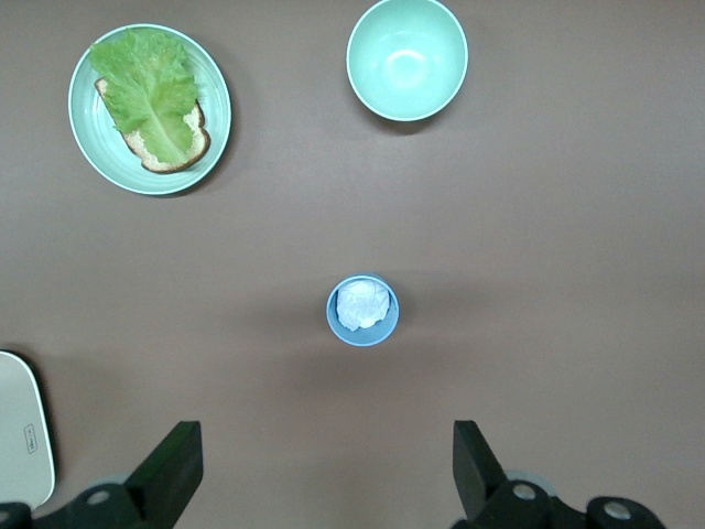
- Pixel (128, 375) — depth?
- It's roughly 592 mm from the lens.
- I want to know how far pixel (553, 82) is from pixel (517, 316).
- Looks like 299 mm.
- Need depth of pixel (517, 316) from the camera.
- I'd say 566 mm.
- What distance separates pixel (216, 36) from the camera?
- 525 mm, roughly.
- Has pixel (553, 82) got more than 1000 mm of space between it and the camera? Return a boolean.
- False
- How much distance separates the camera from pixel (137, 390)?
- I'd say 595 mm.
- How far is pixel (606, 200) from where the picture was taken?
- Roughly 541 mm from the viewpoint.
